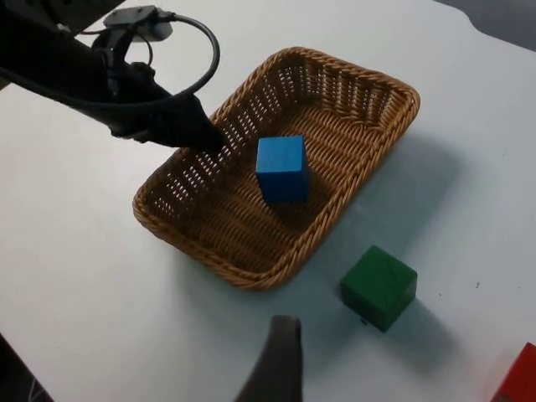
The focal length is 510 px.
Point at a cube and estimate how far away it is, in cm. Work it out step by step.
Position in the image: (281, 167)
Edge pixels: (279, 137), (283, 202)
Size in the image = √((283 - 279)² + (202 - 137)²) = 65 px
Physical size ≈ 7.1 cm
Depth = focal length · physical size / size in the image = 510 · 7.1 / 65 = 55.7 cm
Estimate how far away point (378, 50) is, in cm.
70.4
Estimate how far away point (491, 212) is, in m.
0.535
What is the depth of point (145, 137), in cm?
49.0
